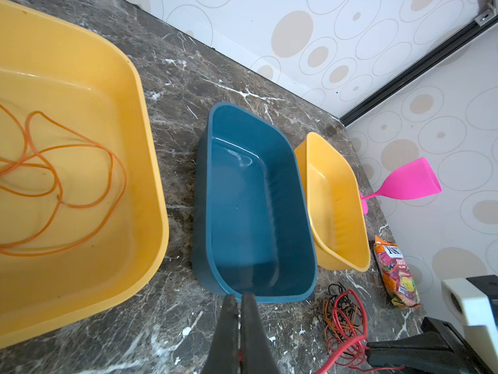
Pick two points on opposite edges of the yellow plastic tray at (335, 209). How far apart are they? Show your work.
Physical span ≈ 25.0 cm
Edge pixels: (319, 135), (347, 269)
Span in pixels = √((347 - 319)² + (269 - 135)²) = 137 px
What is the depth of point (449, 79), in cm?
60.7
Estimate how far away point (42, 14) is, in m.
0.187
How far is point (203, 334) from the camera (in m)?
0.222
